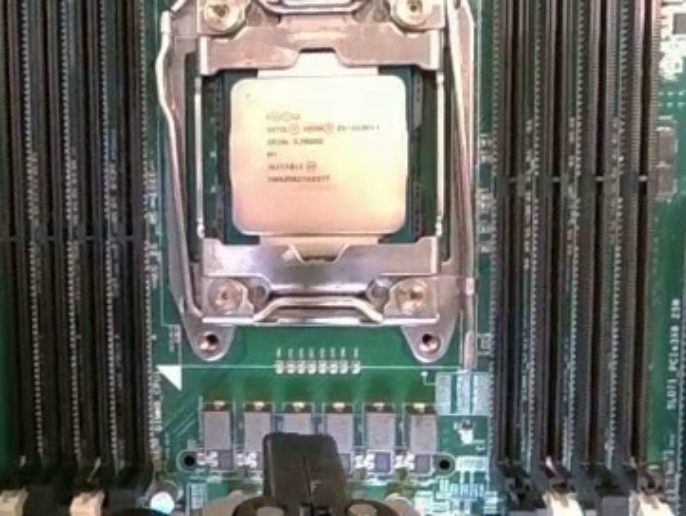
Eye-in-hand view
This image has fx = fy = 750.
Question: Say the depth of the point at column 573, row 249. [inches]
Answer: 7.5 inches

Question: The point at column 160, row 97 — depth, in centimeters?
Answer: 18.0 centimeters

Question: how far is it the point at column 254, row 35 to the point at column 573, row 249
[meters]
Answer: 0.093 meters

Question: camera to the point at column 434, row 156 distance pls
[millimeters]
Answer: 185 millimeters

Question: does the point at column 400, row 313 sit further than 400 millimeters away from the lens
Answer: no

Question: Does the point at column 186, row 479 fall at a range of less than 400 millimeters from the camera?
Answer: yes

